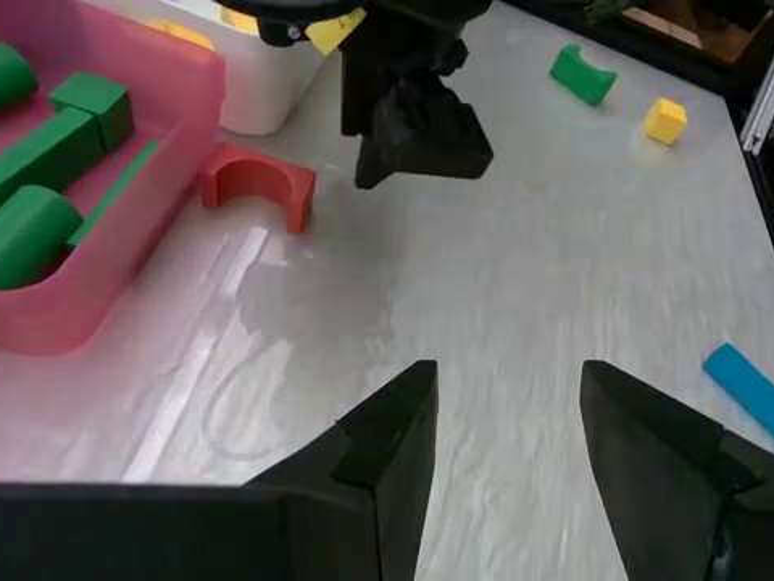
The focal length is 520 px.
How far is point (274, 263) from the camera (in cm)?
31.2
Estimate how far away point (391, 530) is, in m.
0.07
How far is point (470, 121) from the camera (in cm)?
24.8
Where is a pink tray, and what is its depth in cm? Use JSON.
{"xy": [37, 307], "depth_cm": 20.2}
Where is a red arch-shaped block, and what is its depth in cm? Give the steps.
Pixel: (255, 178)
Edges: (200, 169), (309, 202)
Size in pixels = √((309 − 200)² + (202 − 169)²) = 114 px
Actual size ≈ 6.5 cm
Depth = focal length × actual size ÷ size in pixels = 520 × 6.5 ÷ 114 = 29.6 cm
